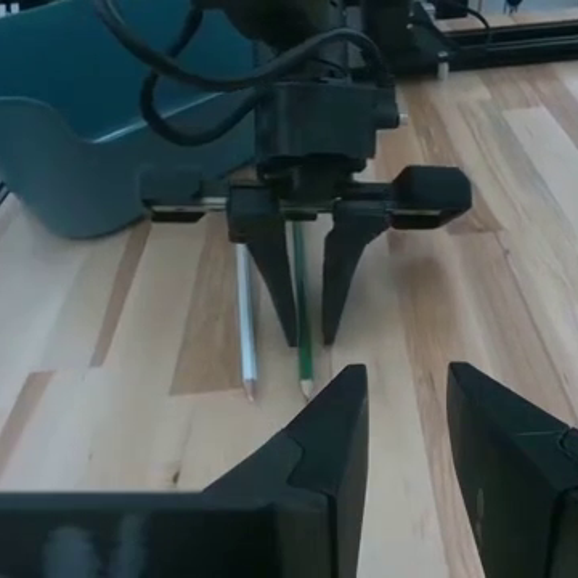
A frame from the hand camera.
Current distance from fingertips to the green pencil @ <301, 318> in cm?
~21.3cm

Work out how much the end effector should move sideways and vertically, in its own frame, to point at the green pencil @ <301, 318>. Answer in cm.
4.6cm left; 7.1cm down

